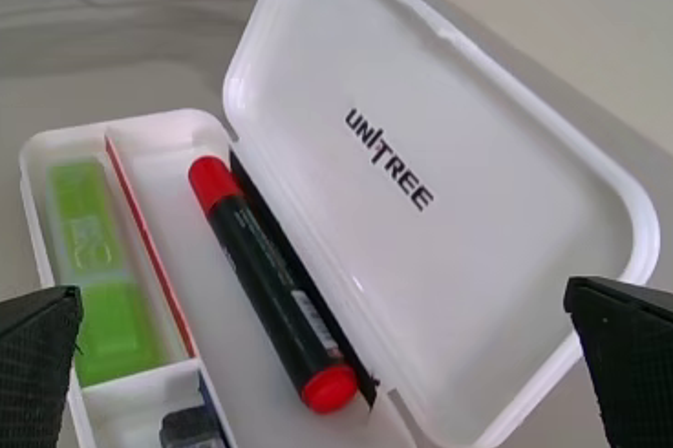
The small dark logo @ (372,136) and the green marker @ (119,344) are 10.5 centimetres apart.
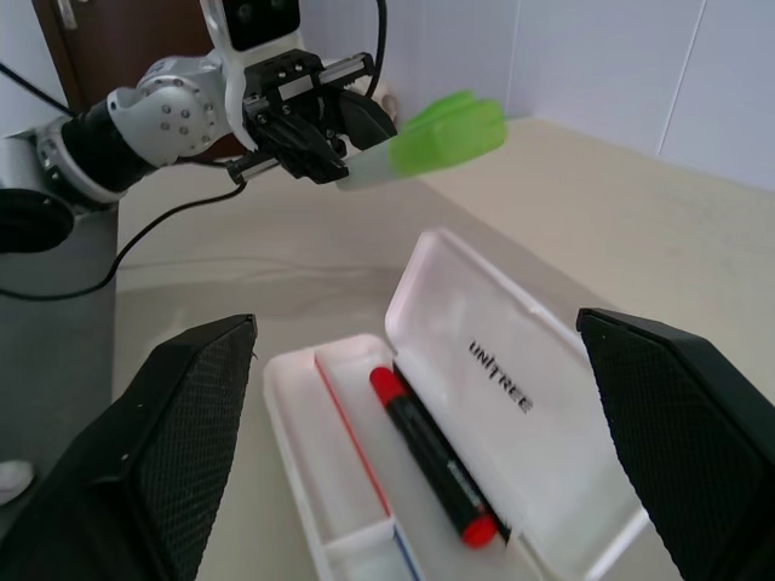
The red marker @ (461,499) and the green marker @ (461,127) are 17.2 centimetres apart.
